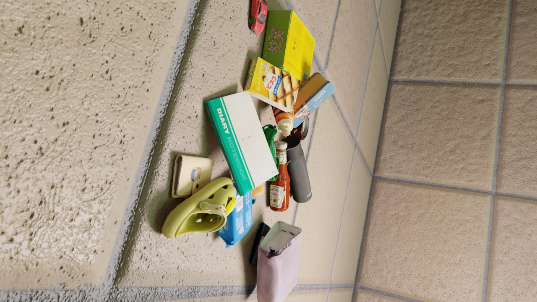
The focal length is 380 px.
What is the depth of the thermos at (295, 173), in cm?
123.3
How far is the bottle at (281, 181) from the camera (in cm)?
111.3
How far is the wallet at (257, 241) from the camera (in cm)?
111.4
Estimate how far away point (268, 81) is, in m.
0.939
